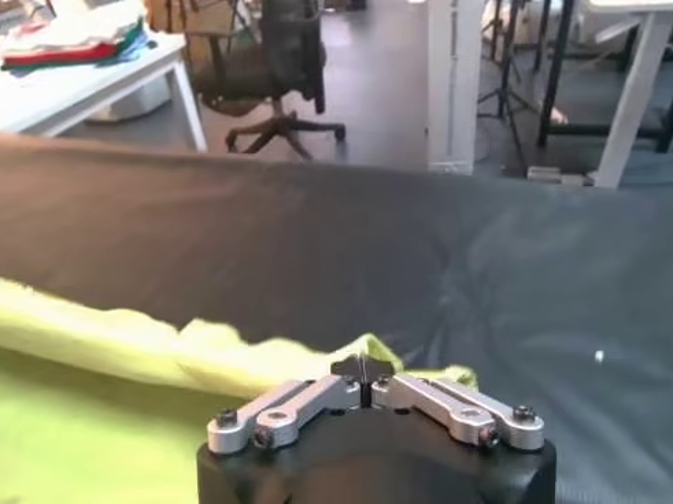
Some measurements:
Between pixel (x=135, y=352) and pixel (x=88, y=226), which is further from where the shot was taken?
Pixel (x=88, y=226).
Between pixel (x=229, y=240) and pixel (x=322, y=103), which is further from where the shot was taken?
Pixel (x=322, y=103).
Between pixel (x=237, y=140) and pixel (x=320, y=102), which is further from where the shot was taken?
Pixel (x=237, y=140).
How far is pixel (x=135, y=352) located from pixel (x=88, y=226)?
About 29.7 centimeters.
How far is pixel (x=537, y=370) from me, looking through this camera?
About 30.3 centimeters.
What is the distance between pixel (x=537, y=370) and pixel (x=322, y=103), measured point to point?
About 190.7 centimeters.
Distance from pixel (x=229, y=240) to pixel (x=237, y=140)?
About 209.2 centimeters.
